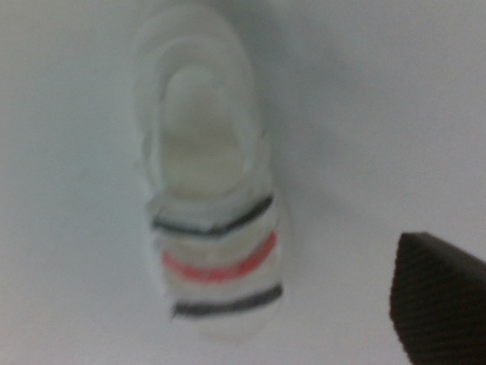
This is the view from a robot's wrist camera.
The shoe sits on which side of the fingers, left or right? right
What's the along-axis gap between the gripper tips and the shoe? around 0.054 m
